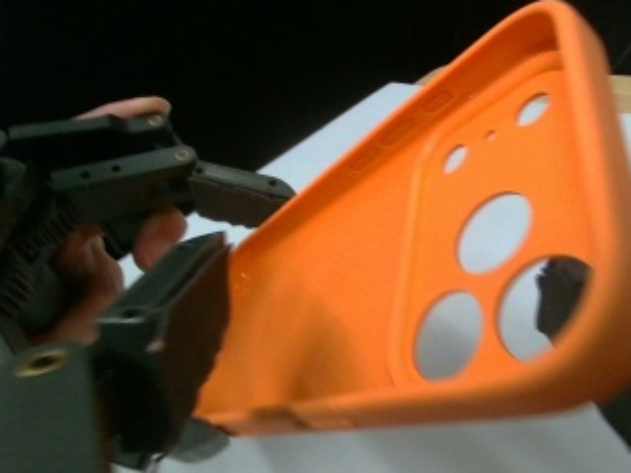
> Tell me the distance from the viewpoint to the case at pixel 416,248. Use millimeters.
79
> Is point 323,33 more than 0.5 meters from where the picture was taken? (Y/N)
Y
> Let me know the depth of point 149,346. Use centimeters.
7.7
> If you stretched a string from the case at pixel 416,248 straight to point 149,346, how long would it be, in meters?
0.049
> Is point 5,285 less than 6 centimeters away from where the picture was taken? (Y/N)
N
